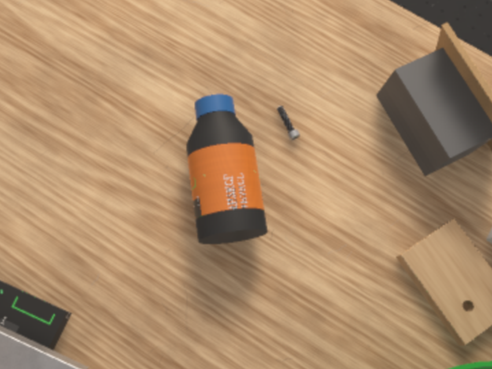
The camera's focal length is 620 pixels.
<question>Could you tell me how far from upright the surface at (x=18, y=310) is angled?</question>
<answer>90°</answer>
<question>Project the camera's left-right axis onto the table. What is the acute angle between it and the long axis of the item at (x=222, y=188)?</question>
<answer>82°</answer>
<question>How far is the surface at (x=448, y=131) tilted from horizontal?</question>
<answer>0°</answer>
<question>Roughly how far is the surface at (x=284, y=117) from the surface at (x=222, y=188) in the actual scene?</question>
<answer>9.6 centimeters</answer>
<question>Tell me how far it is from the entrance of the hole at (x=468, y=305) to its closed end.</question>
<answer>0.9 centimeters</answer>
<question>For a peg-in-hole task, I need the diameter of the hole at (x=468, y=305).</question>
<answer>0.8 centimeters</answer>
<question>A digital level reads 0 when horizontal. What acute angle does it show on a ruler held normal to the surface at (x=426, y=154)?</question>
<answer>0°</answer>
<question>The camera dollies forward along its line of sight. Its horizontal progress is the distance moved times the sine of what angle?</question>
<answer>15°</answer>
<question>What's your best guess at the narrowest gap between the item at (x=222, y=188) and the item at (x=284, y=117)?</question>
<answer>3.5 centimeters</answer>
